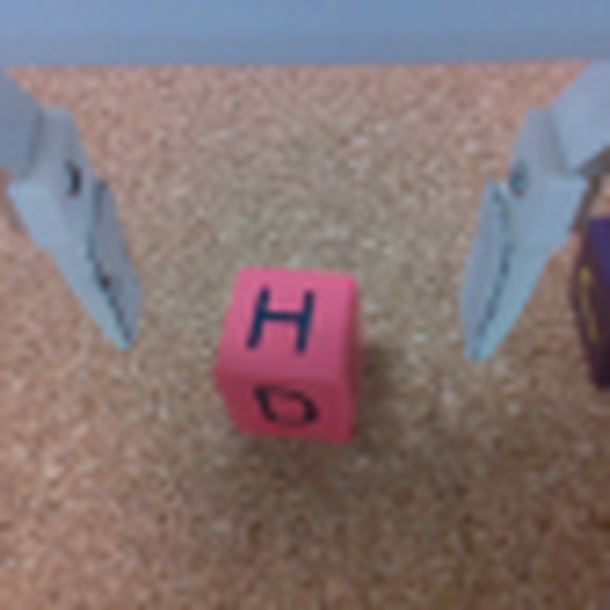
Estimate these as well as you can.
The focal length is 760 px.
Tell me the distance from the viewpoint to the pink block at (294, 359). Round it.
Approximately 20 centimeters.

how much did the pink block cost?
i can't tell its price from a photo.

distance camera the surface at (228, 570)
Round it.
Approximately 21 centimeters.

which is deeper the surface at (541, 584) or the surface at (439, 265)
The surface at (439, 265).

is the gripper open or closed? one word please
open

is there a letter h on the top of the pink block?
yes, there's an h

